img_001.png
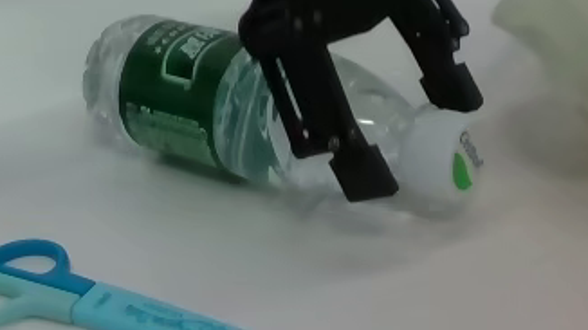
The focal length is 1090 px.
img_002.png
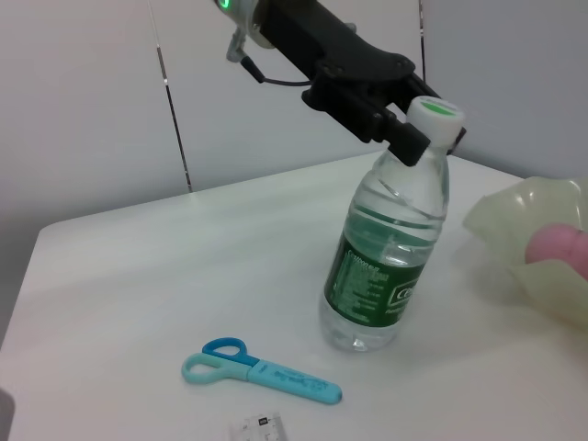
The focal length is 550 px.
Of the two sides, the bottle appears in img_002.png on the right.
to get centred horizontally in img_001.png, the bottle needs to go right.
